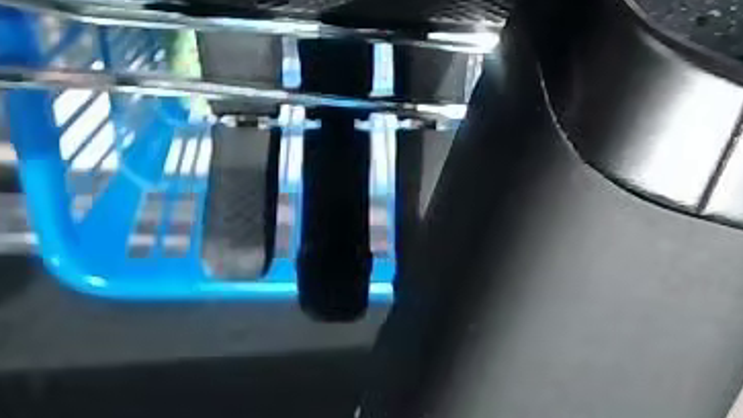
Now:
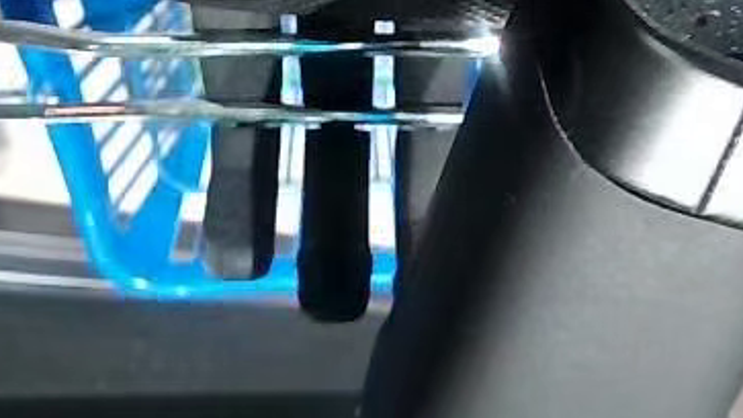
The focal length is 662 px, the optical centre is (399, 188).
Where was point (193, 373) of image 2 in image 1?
[274, 330]
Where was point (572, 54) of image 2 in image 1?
on the gripper
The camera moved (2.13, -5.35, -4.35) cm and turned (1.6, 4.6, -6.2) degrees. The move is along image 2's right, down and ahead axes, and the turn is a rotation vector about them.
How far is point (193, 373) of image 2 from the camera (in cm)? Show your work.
Same point in image 1: (274, 330)
Lens distortion: small
Corrected for the turn = (274, 330) rotated by (-1.6, -4.6, 6.2) degrees = (201, 335)
Shift in y = 335 − 373 = -38 px
Pixels from centre = 335 − 188 = 147 px
Depth = (focal length × move down − pixels from centre × move ahead) ÷ shift = (662 × (-5.35) − 147 × (-4.35)) ÷ (-38) = (-3541.7 − (-639.45)) ÷ (-38) = -2902.25 ÷ (-38) = 76.4 cm
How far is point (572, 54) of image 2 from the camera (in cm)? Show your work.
Same point in image 1: it moves with the camera, so can't triangulate
Depth by eye ≈ 6.6 cm
